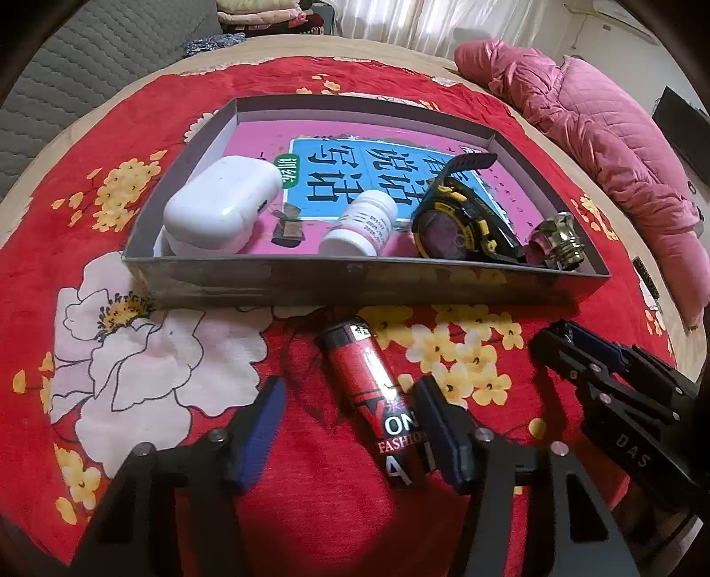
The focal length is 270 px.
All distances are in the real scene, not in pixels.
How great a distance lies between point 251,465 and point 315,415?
1.73 inches

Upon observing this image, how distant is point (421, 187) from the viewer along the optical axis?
0.185m

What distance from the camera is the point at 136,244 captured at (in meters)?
0.095

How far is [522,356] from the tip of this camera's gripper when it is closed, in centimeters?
10.0

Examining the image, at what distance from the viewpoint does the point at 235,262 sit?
0.095 m

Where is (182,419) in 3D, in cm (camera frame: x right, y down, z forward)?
(-7.2, 4.6, 9.3)

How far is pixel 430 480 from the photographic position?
0.097 meters

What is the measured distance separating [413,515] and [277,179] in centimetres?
16.5

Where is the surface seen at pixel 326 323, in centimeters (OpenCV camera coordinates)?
(-1.2, 0.6, 12.9)

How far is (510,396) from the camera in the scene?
12.2 cm

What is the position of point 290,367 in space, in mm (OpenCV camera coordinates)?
(-28, 25, 119)

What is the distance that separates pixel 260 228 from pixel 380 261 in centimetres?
7.9

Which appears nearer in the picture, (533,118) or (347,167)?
(347,167)

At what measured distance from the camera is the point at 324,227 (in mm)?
149

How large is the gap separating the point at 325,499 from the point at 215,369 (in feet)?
0.240

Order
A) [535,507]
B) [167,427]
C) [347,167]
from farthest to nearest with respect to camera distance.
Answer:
[347,167] > [167,427] > [535,507]

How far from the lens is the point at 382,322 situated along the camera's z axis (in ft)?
0.437

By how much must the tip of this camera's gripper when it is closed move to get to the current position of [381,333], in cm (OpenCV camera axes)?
(1.5, -2.3, 0.0)

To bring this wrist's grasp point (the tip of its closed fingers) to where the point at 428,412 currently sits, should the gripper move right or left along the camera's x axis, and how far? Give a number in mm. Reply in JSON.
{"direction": "right", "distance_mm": 29}

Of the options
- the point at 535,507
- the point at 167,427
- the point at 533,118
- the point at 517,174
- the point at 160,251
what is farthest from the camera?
the point at 533,118

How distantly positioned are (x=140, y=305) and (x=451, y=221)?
15.8 centimetres

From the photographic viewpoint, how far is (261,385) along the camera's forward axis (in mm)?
112

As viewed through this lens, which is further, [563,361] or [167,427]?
[563,361]

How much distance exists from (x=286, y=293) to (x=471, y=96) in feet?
1.907

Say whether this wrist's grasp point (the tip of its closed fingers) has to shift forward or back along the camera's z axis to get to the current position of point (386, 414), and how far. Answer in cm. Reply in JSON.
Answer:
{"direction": "back", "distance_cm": 2.5}

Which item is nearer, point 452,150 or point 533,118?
point 452,150

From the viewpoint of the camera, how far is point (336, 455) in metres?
0.100
